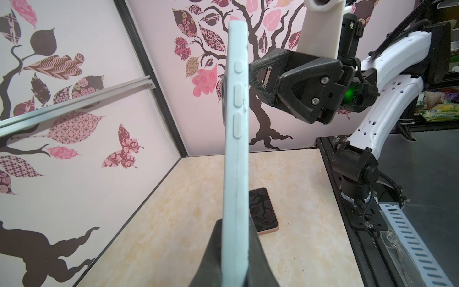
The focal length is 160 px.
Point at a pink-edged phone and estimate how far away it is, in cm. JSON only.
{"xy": [260, 205], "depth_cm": 49.8}
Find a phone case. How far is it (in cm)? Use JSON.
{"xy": [235, 91], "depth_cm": 7.4}
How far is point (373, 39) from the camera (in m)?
0.54
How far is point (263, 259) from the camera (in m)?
0.06
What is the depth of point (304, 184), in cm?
53.2
